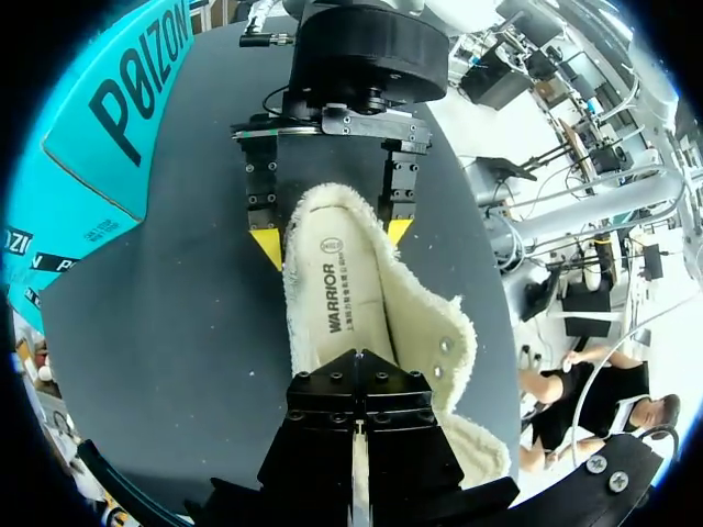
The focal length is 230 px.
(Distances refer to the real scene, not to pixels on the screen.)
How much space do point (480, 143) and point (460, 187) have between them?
67.35 inches

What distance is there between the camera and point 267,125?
0.372 feet

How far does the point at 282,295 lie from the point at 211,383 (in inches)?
4.11

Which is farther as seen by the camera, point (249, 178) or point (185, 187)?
point (185, 187)

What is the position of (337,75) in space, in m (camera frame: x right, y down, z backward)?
(-0.010, -0.089, -0.078)

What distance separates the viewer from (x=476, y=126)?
148.3 centimetres

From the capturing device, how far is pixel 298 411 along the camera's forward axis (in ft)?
0.224

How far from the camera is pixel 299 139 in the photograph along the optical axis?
0.203 m

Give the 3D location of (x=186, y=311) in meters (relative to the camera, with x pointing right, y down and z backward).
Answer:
(-0.145, 0.035, -0.154)

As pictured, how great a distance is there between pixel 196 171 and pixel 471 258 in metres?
0.313

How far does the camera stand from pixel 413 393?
0.072m

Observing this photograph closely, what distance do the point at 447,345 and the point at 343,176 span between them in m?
0.176

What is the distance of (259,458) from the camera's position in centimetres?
15.1

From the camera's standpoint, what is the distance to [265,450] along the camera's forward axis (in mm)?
155

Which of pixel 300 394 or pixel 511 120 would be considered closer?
pixel 300 394

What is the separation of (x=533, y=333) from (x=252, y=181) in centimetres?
193.5

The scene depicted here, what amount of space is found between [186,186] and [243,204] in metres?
0.067

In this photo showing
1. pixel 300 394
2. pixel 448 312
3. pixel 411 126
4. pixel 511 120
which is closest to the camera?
pixel 300 394

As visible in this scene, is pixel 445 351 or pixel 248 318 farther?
pixel 248 318

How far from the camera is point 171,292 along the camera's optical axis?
5.95 inches

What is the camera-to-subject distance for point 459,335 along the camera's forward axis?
10.9 cm

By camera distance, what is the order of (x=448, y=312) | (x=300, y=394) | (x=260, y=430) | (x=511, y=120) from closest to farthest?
(x=300, y=394)
(x=448, y=312)
(x=260, y=430)
(x=511, y=120)

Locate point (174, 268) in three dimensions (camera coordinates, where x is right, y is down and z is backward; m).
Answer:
(-0.159, -0.002, -0.154)
